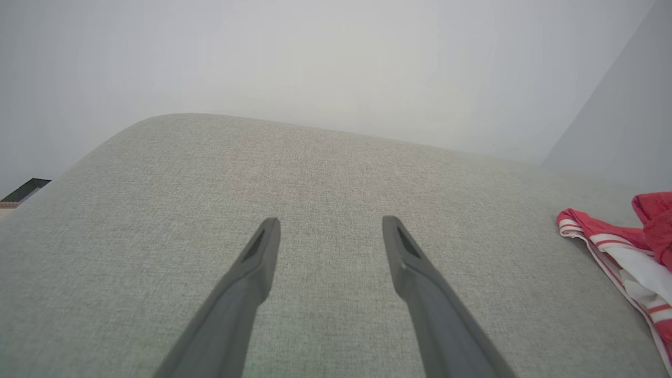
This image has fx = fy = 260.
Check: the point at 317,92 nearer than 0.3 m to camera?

Nope

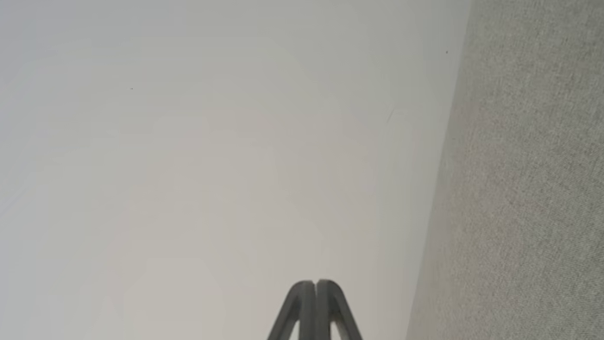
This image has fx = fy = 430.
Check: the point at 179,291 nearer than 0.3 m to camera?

Nope

